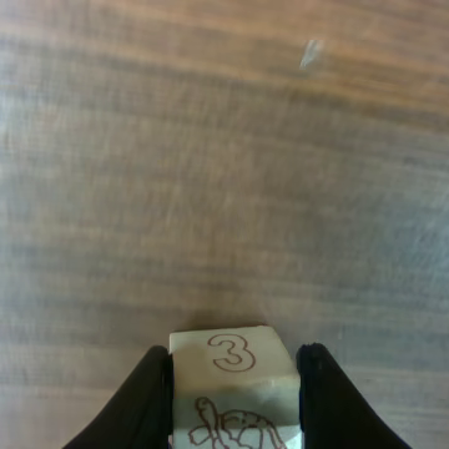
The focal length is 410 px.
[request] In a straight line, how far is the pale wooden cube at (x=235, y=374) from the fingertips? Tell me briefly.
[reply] From the fingertips, the distance to the pale wooden cube at (x=235, y=374) comes to 0.1 in.
